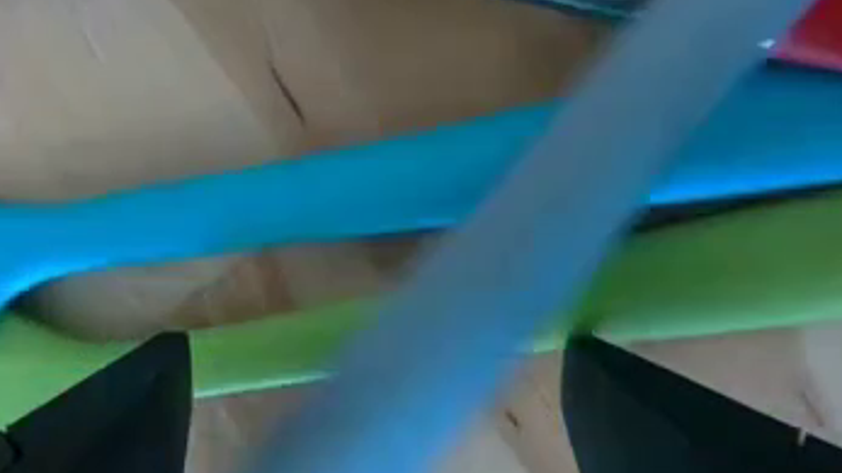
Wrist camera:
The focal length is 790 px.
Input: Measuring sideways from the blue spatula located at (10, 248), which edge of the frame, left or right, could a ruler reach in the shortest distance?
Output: left
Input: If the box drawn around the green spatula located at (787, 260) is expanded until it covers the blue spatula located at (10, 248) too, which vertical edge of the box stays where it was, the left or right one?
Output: right
